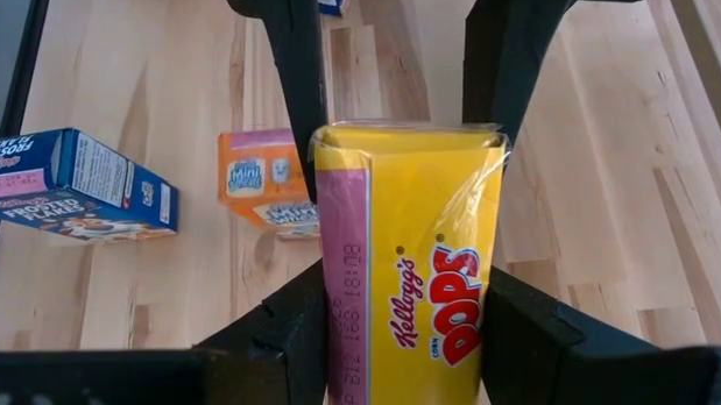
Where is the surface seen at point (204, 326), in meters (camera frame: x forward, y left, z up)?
(0.309, 0.127, -0.101)

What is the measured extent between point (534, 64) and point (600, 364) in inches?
2.83

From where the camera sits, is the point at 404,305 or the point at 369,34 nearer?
the point at 404,305

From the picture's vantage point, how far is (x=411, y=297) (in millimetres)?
82

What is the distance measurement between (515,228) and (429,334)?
253 mm

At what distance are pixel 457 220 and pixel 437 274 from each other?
0.012 meters

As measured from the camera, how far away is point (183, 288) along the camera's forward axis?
319mm

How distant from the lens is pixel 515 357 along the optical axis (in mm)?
71

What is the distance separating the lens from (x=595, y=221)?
1.000 feet

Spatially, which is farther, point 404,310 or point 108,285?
point 108,285

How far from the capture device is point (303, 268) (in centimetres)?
31.6

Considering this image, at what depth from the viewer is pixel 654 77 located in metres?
0.338

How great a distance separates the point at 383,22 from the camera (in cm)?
38.2

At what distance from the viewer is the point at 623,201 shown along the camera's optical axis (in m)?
0.308

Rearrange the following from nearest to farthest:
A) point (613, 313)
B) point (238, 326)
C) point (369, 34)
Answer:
point (238, 326)
point (613, 313)
point (369, 34)

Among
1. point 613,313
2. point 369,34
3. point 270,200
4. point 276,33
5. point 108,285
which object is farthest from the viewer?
point 369,34

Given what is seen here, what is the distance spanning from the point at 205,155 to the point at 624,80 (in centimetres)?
39.3

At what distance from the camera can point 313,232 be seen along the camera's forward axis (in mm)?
294

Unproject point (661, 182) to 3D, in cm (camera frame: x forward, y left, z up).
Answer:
(31.0, -25.2, 1.7)

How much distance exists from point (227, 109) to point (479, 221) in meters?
0.339

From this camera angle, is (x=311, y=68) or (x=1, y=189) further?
(x=1, y=189)

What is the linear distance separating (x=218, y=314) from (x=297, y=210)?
0.460 ft

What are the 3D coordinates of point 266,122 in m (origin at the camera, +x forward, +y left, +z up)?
(0.360, 0.089, 0.075)
